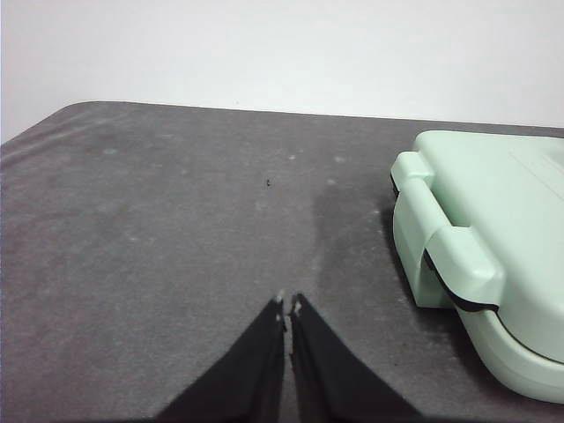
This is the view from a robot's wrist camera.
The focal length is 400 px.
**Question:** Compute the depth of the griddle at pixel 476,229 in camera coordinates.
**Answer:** 25.3 cm

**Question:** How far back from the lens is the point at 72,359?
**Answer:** 25.3 cm

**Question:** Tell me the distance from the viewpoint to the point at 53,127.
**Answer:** 59.8 cm

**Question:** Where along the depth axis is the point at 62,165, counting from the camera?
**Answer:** 48.6 cm

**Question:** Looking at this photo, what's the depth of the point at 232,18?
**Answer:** 63.8 cm

